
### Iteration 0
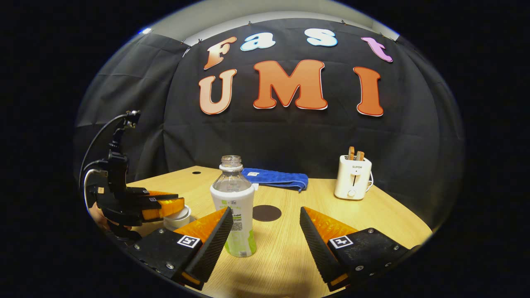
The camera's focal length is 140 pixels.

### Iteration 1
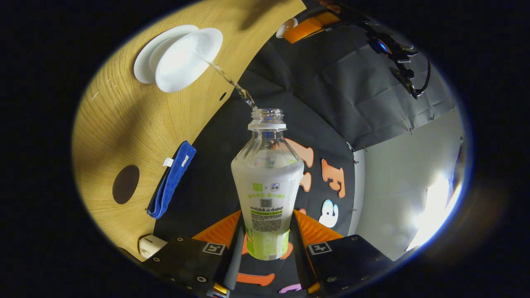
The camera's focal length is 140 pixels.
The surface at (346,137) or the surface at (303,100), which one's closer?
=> The surface at (303,100)
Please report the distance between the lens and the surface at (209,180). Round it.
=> Approximately 46 cm
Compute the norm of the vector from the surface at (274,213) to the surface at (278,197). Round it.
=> Approximately 2 cm
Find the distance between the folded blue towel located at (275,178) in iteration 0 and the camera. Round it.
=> Approximately 54 cm
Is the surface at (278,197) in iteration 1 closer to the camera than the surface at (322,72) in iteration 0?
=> Yes
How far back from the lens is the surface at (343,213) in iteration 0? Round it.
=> Approximately 29 cm
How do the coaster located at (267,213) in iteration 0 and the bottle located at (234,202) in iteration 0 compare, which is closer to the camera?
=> The bottle
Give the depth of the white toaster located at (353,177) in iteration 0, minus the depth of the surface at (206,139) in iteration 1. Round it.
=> -18 cm
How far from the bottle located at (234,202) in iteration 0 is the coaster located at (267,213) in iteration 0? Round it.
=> Approximately 24 cm
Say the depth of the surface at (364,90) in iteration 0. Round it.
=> Approximately 40 cm
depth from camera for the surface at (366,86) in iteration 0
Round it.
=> Approximately 40 cm
